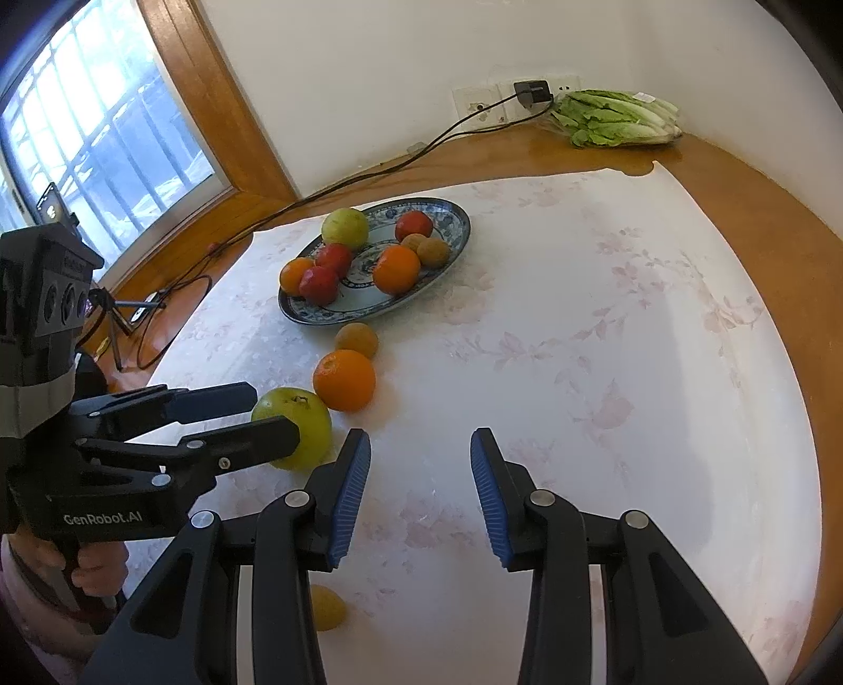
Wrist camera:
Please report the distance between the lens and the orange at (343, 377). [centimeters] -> I'd estimate 17.4 cm.
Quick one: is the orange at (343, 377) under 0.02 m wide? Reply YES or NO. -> NO.
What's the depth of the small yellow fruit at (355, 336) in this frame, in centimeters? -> Somewhere near 19.7 cm.
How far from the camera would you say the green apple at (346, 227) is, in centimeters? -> The green apple at (346, 227) sits about 27.2 cm away.
